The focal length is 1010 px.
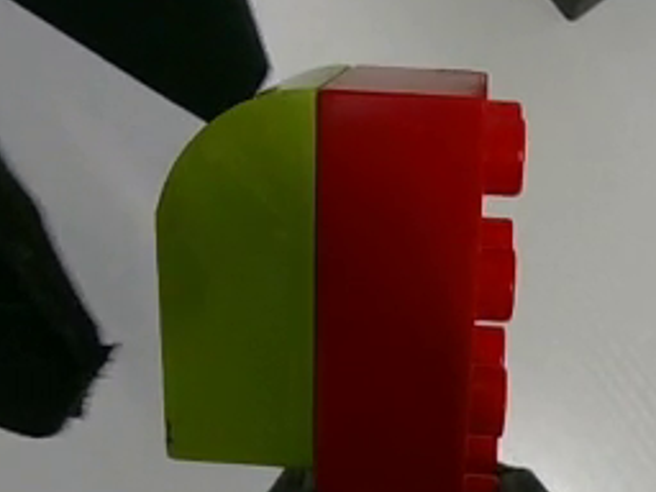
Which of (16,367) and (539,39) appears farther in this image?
(539,39)

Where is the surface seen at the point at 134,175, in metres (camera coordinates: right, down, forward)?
(-0.067, -0.024, 0.364)

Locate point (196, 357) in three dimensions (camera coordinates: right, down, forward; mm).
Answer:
(-16, 14, 125)

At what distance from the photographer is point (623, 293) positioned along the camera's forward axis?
0.345m

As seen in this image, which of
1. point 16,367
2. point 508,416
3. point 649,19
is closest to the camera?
point 16,367

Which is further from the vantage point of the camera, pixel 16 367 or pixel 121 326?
pixel 121 326

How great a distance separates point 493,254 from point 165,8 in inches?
2.58

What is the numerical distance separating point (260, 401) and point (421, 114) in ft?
0.132

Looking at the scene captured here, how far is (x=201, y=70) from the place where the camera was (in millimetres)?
158

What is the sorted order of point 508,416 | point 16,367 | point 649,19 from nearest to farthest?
point 16,367 → point 508,416 → point 649,19

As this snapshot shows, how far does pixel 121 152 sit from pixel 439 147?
0.876ft

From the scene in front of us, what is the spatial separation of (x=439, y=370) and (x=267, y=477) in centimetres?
23.0

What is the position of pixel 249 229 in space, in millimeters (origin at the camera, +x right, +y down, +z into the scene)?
(-9, -2, 119)

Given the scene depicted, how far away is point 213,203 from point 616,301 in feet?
0.831

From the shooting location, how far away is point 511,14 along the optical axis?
36.9 cm

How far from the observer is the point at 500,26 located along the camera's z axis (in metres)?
0.368

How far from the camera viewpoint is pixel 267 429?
0.412 feet

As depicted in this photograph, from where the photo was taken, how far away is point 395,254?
0.117 meters

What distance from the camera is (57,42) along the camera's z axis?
0.375 metres

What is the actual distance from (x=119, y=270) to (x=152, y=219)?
2.1cm

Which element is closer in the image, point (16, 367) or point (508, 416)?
point (16, 367)

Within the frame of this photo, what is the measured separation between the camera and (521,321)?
0.345 m

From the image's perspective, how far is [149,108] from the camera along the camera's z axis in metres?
0.368
